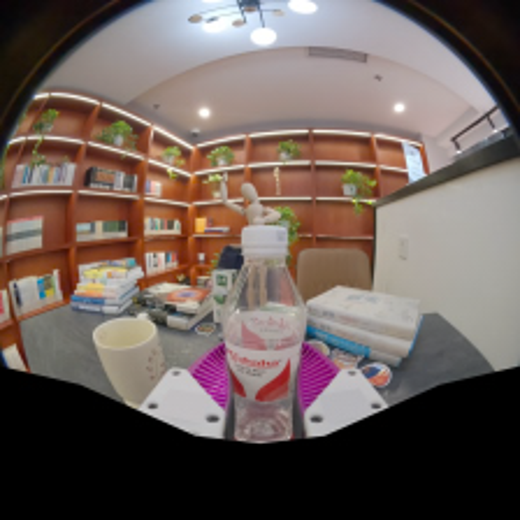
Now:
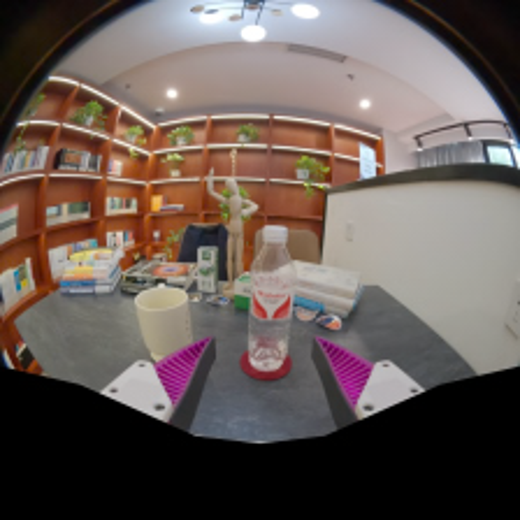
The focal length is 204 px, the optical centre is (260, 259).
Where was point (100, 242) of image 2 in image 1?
[139, 262]
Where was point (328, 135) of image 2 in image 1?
[370, 147]
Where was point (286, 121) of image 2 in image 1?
[326, 135]
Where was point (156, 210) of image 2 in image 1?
[200, 231]
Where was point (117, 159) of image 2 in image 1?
[155, 179]
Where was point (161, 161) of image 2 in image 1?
[203, 182]
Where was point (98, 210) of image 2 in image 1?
[136, 229]
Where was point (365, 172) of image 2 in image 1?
[413, 176]
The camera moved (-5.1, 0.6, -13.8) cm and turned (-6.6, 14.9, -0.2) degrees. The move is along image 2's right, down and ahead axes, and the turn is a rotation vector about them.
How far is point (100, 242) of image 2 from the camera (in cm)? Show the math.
In image 1: (139, 262)
Lens distortion: too large to triangulate
Depth by eye ~ 155.4 cm
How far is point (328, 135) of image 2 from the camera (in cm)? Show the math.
In image 1: (370, 147)
Lens distortion: too large to triangulate
Depth by eye ~ 220.6 cm
